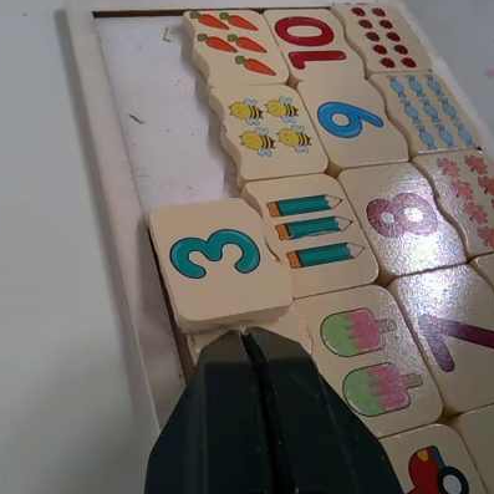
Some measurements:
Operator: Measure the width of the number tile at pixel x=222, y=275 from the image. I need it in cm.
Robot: 2.8
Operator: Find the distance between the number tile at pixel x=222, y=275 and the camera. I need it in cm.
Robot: 11.7
